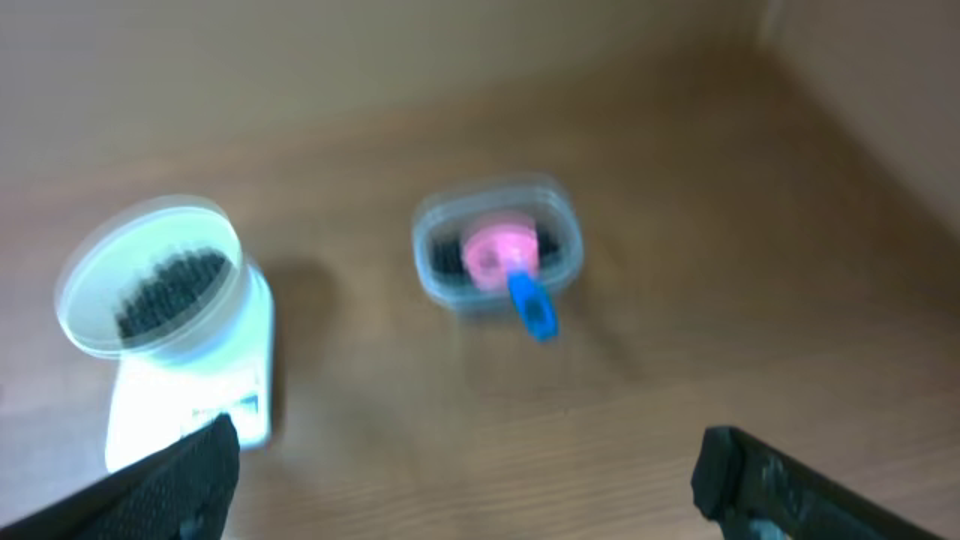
Operator: What is the forward (approach-axis) distance from the jaw tips to the blue handle?
Robot: approx. 299 millimeters
Operator: Checking alignment with the blue handle: does the arm go left or right?
Robot: right
